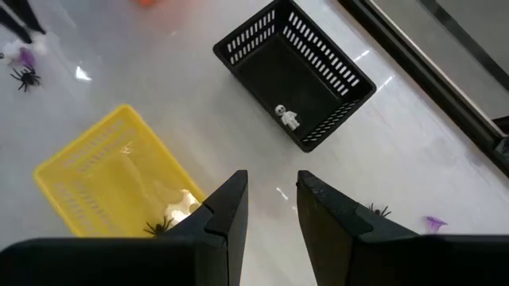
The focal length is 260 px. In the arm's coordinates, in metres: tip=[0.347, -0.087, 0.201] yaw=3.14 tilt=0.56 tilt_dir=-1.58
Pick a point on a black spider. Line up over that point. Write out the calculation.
Black spider: at (29, 78)
Going straight down, the gripper lands at: (261, 192)
Offset right in the image ≈ -0.285 m
Offset up in the image ≈ 0.138 m
Image right, in the arm's axes = (cos(yaw), sin(yaw)) = (cos(3.14), sin(3.14)) = (-1.000, 0.002)
Image up, in the arm's axes = (-sin(yaw), cos(yaw)) = (-0.002, -1.000)
Move = offset right · image right + offset up · image up = -0.285 · (-1.000, 0.002) + 0.138 · (-0.002, -1.000) = (0.285, -0.139) m
Target = tip + move = (0.347, -0.087) + (0.285, -0.139) = (0.632, -0.226) m
Length of the move = √(0.285² + (-0.139)²) = 0.317 m
Lined up before moving (within 0.02 m)? 0.317 ≥ 0.02, so no
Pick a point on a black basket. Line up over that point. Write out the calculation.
Black basket: at (290, 66)
Going straight down, the gripper lands at: (261, 192)
Offset right in the image ≈ 0.040 m
Offset up in the image ≈ 0.161 m
Image right, in the arm's axes = (cos(yaw), sin(yaw)) = (cos(3.14), sin(3.14)) = (-1.000, 0.002)
Image up, in the arm's axes = (-sin(yaw), cos(yaw)) = (-0.002, -1.000)
Move = offset right · image right + offset up · image up = 0.040 · (-1.000, 0.002) + 0.161 · (-0.002, -1.000) = (-0.040, -0.161) m
Target = tip + move = (0.347, -0.087) + (-0.040, -0.161) = (0.307, -0.248) m
Length of the move = √((-0.040)² + (-0.161)²) = 0.166 m
Lined up before moving (within 0.02 m)? 0.166 ≥ 0.02, so no
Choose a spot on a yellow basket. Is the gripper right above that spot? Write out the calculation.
Yellow basket: at (112, 179)
Going straight down, the gripper lands at: (261, 192)
Offset right in the image ≈ -0.172 m
Offset up in the image ≈ 0.014 m
Image right, in the arm's axes = (cos(yaw), sin(yaw)) = (cos(3.14), sin(3.14)) = (-1.000, 0.002)
Image up, in the arm's axes = (-sin(yaw), cos(yaw)) = (-0.002, -1.000)
Move = offset right · image right + offset up · image up = -0.172 · (-1.000, 0.002) + 0.014 · (-0.002, -1.000) = (0.172, -0.014) m
Target = tip + move = (0.347, -0.087) + (0.172, -0.014) = (0.519, -0.101) m
Length of the move = √(0.172² + (-0.014)²) = 0.173 m
Lined up (within 0.02 m)? 0.173 ≥ 0.02, so no
